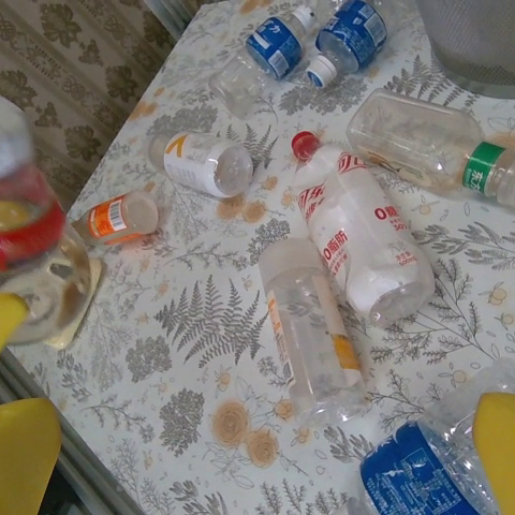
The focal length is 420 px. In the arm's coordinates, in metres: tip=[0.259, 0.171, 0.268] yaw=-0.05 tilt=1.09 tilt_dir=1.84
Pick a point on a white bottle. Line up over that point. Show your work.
White bottle: pixel (364, 235)
Spot straight below the gripper: (439, 475)
Gap right in the image ≈ -0.021 m
Gap up in the image ≈ 0.178 m
Image right, in the arm's axes = (cos(yaw), sin(yaw)) = (cos(-0.05), sin(-0.05)) = (0.999, -0.050)
Image up, in the arm's axes = (-sin(yaw), cos(yaw)) = (0.050, 0.999)
Move = gap right × image right + gap up × image up = -0.021 × (0.999, -0.050) + 0.178 × (0.050, 0.999) = (-0.012, 0.179) m
New position = tip + move = (0.259, 0.171) + (-0.012, 0.179) = (0.247, 0.350) m
Distance to move = √((-0.012)² + 0.179²) = 0.179 m
Lined up already (within 0.02 m)? 0.179 ≥ 0.02, so no
